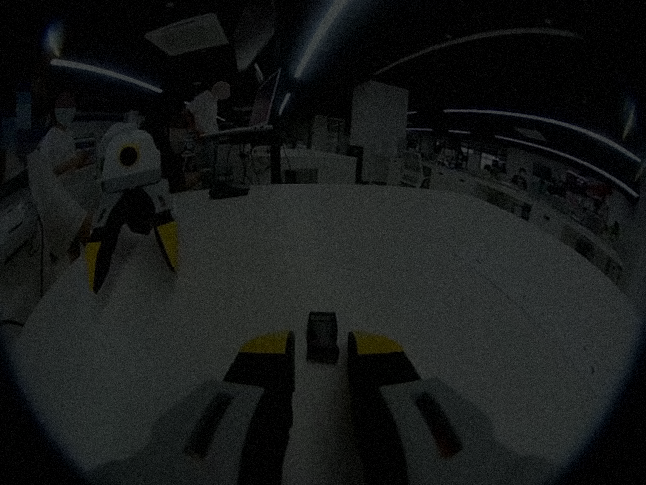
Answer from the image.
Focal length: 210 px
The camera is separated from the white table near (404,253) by 247 mm.
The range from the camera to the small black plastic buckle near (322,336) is 125 mm.
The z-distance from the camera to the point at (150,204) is 174 mm.
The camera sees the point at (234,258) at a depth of 220 mm.
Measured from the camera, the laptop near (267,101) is 683 mm away.
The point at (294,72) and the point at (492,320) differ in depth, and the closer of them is the point at (492,320).
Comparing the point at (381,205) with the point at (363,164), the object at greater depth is the point at (363,164).
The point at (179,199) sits 454 mm from the camera.
